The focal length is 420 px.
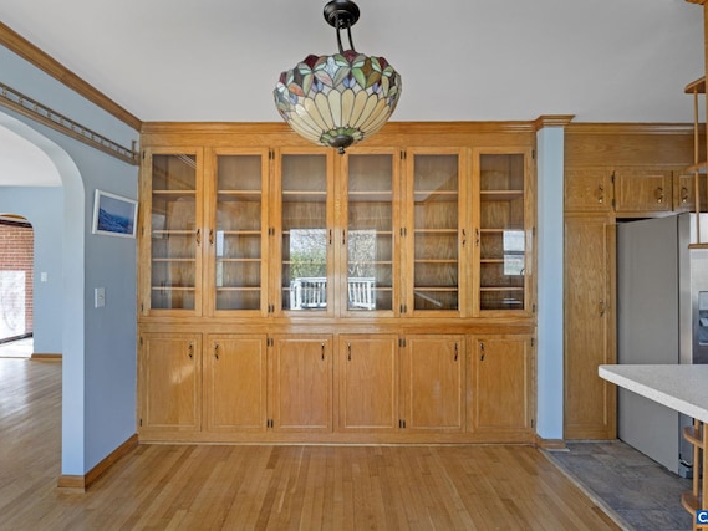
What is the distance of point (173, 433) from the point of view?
3.20 metres

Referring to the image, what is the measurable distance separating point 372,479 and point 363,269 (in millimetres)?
1470

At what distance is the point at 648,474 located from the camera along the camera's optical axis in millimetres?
2839

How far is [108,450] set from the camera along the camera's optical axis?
2.83 metres

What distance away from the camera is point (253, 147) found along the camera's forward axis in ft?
10.7

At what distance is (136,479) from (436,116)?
3.22 meters

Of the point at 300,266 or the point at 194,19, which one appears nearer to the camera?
the point at 194,19

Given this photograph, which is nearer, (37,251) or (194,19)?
(194,19)

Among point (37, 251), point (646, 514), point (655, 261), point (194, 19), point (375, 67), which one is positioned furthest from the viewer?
point (37, 251)

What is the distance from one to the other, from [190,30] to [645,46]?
2248 millimetres

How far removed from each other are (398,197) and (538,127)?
1.16 metres

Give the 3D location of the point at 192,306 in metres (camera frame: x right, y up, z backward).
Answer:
(-1.26, -0.32, -3.23)

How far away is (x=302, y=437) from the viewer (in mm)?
3222

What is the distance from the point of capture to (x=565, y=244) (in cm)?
331

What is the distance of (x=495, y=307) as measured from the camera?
129 inches

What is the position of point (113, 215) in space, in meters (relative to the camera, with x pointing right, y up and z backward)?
(-1.66, 0.34, -2.85)

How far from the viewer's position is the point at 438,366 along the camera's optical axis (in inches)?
128

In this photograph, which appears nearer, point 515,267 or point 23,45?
point 23,45

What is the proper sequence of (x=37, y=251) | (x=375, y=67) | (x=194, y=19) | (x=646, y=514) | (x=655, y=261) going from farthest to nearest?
(x=37, y=251) → (x=655, y=261) → (x=646, y=514) → (x=194, y=19) → (x=375, y=67)

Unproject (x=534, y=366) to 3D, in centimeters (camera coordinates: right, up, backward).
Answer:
(137, -77, -326)

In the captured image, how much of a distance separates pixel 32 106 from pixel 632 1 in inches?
114

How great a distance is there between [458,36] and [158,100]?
6.42 ft

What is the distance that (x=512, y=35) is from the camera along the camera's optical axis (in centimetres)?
204
